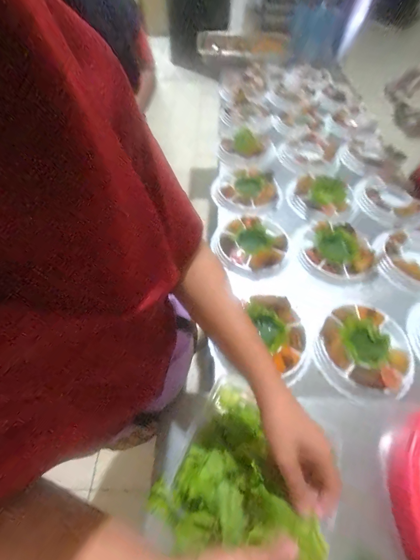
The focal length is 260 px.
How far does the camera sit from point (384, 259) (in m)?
0.683

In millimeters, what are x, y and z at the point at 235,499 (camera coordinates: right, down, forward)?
(34, 294, 342)

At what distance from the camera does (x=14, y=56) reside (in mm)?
245

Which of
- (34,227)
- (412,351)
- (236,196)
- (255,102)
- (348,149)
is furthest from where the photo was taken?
(255,102)

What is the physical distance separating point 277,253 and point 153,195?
45.0 centimetres

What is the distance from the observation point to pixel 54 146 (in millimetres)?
293

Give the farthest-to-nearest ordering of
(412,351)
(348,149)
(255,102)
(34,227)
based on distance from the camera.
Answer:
(255,102) → (348,149) → (412,351) → (34,227)

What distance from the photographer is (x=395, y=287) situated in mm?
680

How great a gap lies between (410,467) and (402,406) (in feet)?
0.311

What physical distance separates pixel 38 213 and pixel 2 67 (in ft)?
0.475

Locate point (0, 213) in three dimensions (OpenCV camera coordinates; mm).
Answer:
(-255, -81, 310)

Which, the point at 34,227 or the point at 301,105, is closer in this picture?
the point at 34,227

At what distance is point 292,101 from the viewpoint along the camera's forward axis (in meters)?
1.233

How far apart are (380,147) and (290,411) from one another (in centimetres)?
113.9

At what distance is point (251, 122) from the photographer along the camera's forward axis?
3.675 ft

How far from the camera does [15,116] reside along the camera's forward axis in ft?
0.896

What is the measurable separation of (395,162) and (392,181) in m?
0.098

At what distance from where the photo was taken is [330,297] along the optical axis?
76.1cm

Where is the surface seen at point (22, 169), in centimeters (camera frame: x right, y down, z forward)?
(-22.1, -13.1, 30.2)

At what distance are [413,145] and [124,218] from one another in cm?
111.9

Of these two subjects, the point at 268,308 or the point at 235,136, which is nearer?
the point at 268,308

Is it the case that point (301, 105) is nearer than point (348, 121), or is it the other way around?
point (348, 121)

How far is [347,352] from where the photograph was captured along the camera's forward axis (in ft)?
1.774
